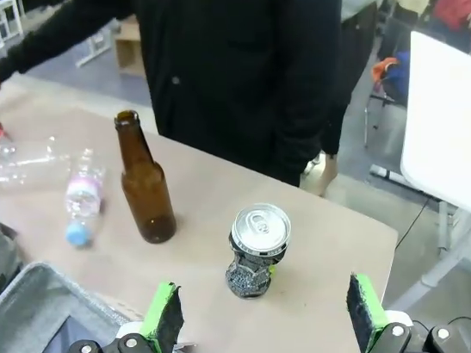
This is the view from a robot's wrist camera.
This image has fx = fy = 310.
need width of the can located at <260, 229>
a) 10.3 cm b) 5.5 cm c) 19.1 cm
b
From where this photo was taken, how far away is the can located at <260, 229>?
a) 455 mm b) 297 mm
b
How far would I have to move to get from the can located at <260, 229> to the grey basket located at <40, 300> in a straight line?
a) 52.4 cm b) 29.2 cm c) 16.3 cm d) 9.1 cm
b
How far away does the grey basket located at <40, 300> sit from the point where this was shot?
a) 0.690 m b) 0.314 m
b
